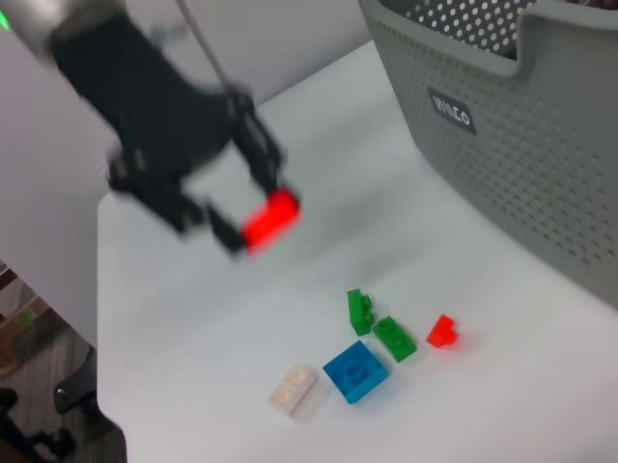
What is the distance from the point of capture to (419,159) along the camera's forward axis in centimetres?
53.5

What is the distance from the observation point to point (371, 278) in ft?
1.476

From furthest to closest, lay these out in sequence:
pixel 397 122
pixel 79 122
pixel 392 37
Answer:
pixel 79 122 → pixel 397 122 → pixel 392 37

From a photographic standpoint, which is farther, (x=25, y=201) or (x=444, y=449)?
(x=25, y=201)

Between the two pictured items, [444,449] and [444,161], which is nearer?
[444,449]

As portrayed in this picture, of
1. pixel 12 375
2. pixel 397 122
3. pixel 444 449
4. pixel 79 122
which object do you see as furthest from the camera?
pixel 12 375

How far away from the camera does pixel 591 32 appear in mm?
214

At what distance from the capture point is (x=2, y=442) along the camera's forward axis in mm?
1024

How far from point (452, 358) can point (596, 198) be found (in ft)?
0.445

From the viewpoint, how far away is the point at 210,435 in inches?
15.94

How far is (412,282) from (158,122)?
21.0 cm

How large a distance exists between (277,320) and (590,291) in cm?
22.4

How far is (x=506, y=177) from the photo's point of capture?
356 millimetres

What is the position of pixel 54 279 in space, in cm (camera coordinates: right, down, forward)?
(-37.0, 6.3, 83.8)

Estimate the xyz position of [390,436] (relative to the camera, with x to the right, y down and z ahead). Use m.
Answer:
(0.044, 0.118, 0.345)

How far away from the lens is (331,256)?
0.488 m

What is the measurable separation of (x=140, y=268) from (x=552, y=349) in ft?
1.362

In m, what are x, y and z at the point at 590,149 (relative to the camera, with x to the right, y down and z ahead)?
(0.123, -0.038, 0.264)

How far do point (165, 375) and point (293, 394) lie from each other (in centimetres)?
13.1

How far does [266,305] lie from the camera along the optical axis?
0.479 meters

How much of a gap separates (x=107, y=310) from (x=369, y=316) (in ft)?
0.964

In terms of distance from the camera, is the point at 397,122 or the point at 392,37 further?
the point at 397,122

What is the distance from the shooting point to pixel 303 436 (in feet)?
1.219
